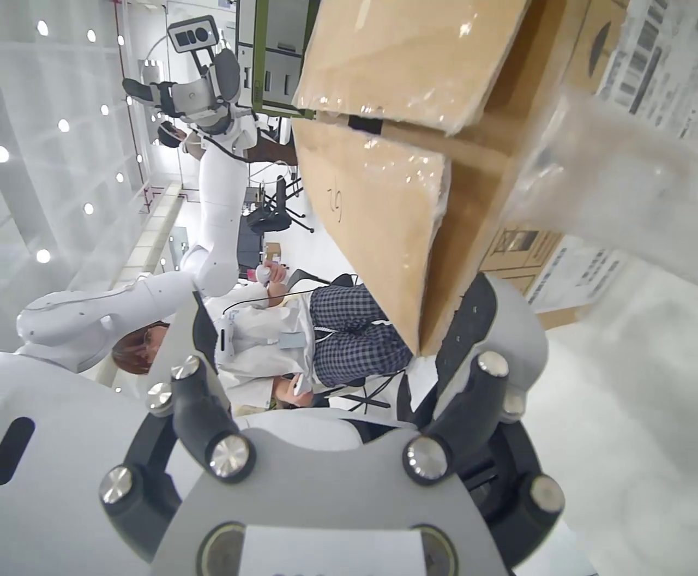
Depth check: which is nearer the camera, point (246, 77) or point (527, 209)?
point (527, 209)
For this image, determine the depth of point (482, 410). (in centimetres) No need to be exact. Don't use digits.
six centimetres
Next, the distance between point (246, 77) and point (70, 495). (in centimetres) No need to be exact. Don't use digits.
two hundred three centimetres
